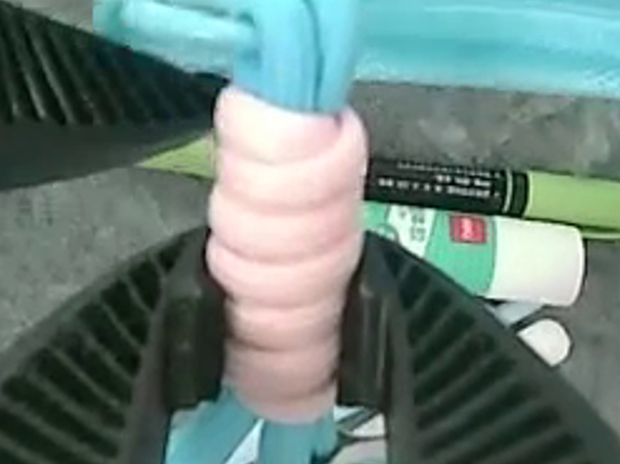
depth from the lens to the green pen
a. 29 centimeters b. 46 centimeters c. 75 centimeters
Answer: a.
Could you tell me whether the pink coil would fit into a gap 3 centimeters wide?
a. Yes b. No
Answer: a.
